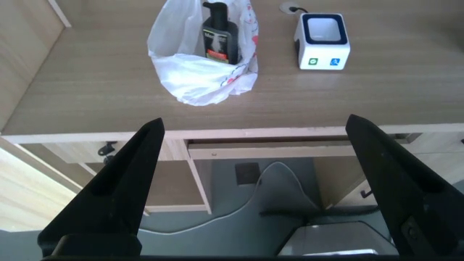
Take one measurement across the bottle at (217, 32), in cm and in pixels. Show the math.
Physical size ~ 6.5 cm
Edge pixels: (202, 32), (237, 32)
Apparent size = 237 - 202 = 35 px
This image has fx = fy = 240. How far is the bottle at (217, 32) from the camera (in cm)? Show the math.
Depth = focal length * physical size / apparent size = 240 * 6.5 / 35 = 44.6 cm
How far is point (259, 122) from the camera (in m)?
0.44
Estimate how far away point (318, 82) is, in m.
0.50
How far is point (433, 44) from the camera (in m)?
0.56
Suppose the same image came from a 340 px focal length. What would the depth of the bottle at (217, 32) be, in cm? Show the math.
Depth = focal length * physical size / apparent size = 340 * 6.5 / 35 = 63.1 cm
